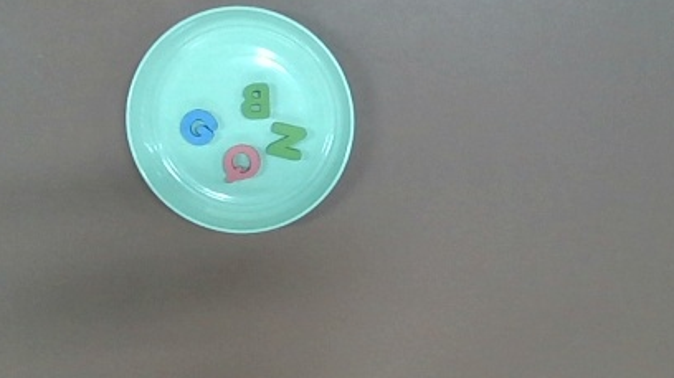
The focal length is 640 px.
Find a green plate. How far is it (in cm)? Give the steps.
Location: (242, 101)
Edges: (128, 119), (354, 119)
Span in pixels = 354 - 128 = 226 px
Actual span ≈ 19.8 cm
Distance = focal length * actual span / span in pixels = 640 * 19.8 / 226 = 56.1 cm
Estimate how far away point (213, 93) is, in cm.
57.4
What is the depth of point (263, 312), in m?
0.616
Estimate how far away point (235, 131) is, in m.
0.581
